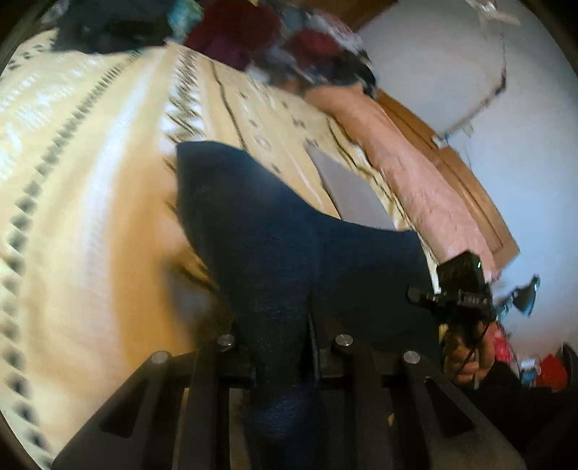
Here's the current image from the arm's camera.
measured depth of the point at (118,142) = 0.22 metres
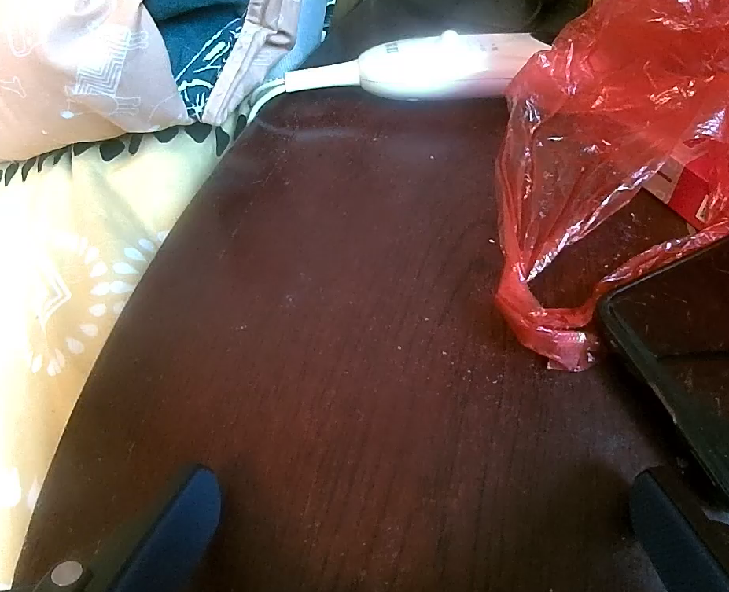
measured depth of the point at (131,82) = 0.17 metres
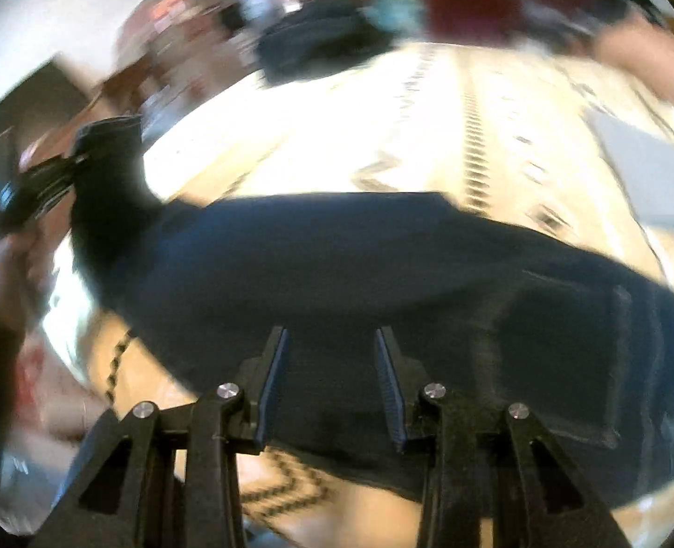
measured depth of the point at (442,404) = 0.07 metres
